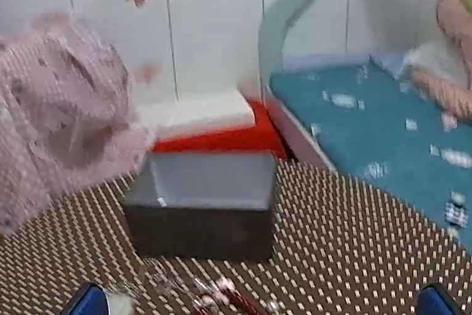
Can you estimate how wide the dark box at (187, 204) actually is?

Around 0.141 metres

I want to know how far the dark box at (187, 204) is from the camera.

Around 0.335 metres

